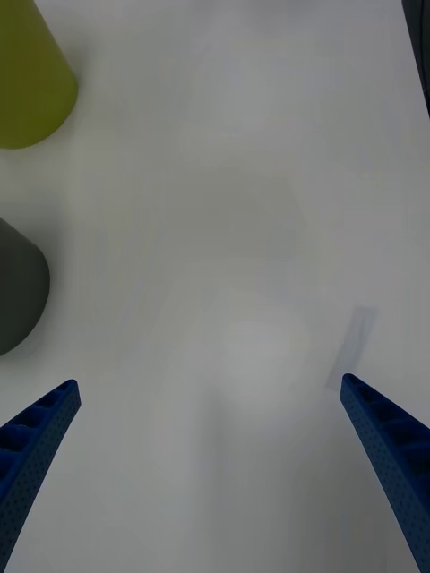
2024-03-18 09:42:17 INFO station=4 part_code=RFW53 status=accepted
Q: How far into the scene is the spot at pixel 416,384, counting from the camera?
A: about 30.2 centimetres
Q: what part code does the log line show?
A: the part code in the log line is RFW53.
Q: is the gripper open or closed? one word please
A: open
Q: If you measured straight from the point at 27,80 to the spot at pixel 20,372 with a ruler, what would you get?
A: about 34.3 centimetres
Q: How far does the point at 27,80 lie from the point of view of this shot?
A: about 41.5 centimetres
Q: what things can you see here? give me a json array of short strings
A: ["yellow-green rounded object", "dark gray rounded object", "white surface", "pale strip", "dark object at the edge", "two blue gripper fingers"]
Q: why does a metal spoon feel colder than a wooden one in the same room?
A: metal conducts heat away from your hand faster than wood does.
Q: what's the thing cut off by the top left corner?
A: a yellow-green, cylinder-like object
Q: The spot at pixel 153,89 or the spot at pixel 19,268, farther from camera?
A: the spot at pixel 153,89
